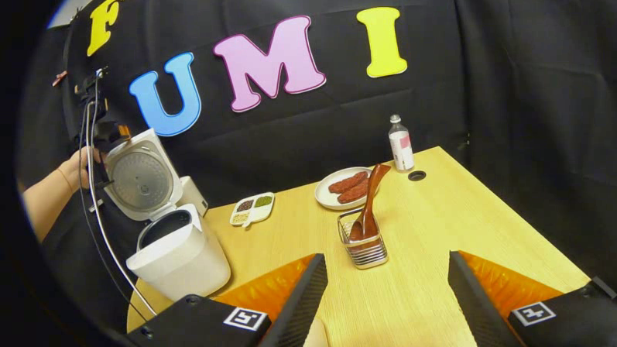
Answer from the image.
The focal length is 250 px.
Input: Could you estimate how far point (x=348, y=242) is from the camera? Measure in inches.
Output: The camera is separated from point (x=348, y=242) by 16.9 inches.
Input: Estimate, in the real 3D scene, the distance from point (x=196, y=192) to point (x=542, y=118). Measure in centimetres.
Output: Measured in 3D, the distance from point (x=196, y=192) to point (x=542, y=118) is 128.6 centimetres.
